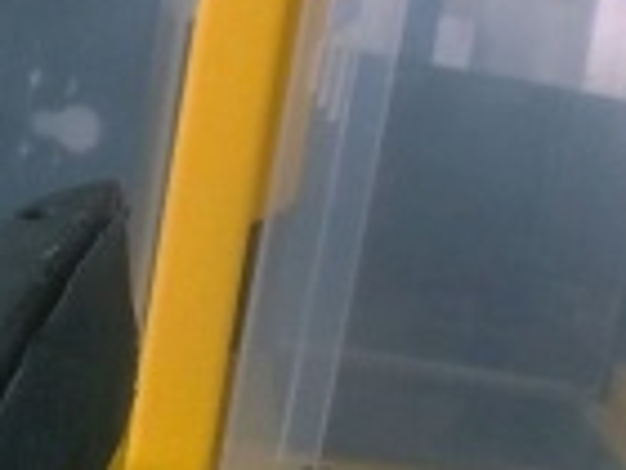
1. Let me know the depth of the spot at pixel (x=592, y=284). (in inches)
roughly 5.7in
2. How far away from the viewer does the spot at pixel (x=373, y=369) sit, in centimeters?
roughly 14.5cm
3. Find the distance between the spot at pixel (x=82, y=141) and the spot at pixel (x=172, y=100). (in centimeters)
roughly 1.4cm
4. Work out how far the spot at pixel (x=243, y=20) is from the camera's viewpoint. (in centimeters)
roughly 12.8cm
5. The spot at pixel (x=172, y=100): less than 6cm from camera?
no
